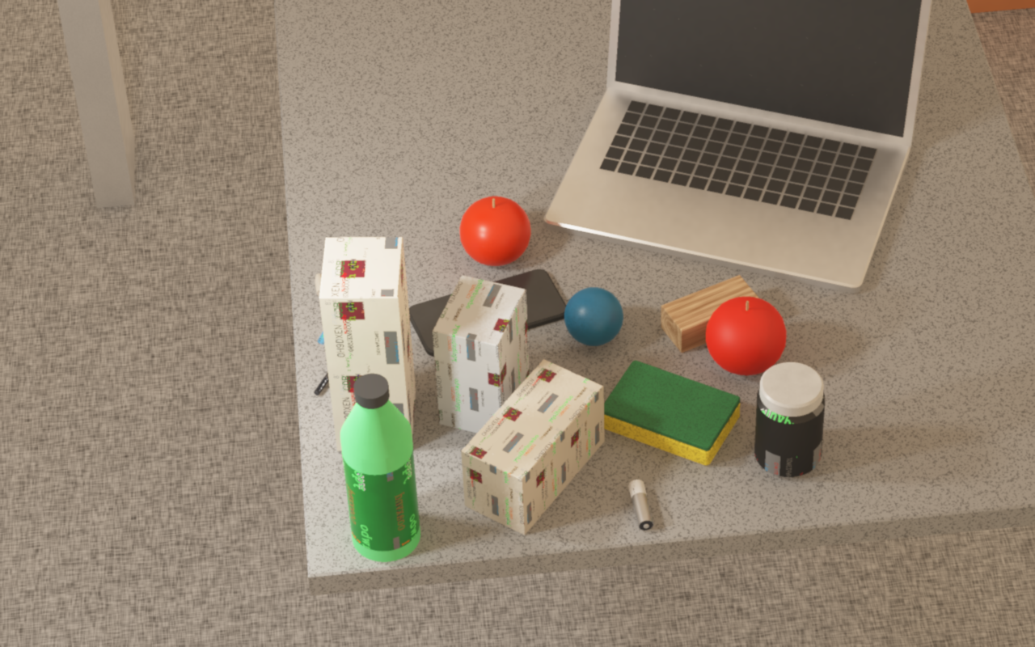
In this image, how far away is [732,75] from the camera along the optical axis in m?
2.818

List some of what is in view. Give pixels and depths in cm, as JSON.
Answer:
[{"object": "laptop", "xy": [751, 133], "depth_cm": 281.3}, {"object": "box", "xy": [366, 322], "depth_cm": 241.4}]

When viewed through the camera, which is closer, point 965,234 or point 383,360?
point 383,360

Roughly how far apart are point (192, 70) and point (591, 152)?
1.579m

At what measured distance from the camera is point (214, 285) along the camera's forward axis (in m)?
3.913

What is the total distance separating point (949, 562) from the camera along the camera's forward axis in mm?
3509

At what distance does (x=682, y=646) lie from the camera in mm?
3426

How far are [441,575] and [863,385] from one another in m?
0.447

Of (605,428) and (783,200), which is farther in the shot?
(783,200)

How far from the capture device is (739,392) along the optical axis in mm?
2573

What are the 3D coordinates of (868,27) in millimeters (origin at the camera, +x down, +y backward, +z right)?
(-297, -2739, 353)

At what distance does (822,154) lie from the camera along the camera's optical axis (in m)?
2.788

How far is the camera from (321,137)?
112.22 inches

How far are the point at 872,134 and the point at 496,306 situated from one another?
52.8 cm

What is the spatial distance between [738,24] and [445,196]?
348 millimetres

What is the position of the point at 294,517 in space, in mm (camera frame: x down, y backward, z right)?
(256, -3598, -294)

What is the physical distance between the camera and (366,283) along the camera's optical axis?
2405 millimetres
